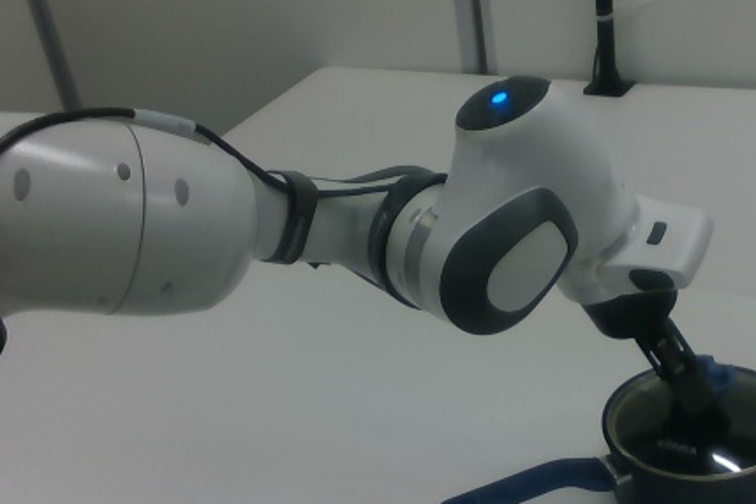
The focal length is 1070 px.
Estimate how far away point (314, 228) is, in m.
0.766
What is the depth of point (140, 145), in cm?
58.3
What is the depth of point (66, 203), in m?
0.549
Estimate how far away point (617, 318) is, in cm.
83.3
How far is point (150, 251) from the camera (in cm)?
57.3
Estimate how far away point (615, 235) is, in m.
0.781
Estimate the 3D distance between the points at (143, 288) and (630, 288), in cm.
36.8
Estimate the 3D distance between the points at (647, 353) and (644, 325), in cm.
4.7
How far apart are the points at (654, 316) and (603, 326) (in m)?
0.042
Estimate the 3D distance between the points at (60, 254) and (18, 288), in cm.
2.8
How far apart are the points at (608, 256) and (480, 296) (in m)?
0.120
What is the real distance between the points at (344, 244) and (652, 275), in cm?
22.7
